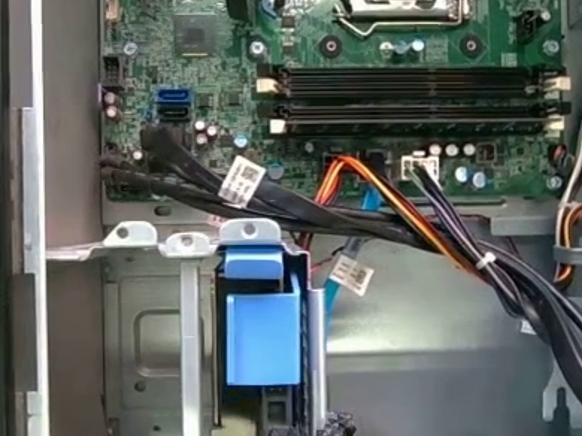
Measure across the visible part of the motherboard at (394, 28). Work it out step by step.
Physical size: about 24.3 cm
Edges: (105, 28), (561, 28)
Size in the image = 561 - 105 = 456 px
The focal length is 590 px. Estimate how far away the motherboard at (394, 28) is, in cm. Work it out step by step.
Distance from the camera = focal length * physical size / size in the image = 590 * 24.3 / 456 = 31.4 cm
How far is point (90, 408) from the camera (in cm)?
28.0
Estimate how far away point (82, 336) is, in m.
0.28
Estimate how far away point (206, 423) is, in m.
0.18
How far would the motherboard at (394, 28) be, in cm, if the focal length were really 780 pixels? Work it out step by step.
Distance from the camera = focal length * physical size / size in the image = 780 * 24.3 / 456 = 41.6 cm
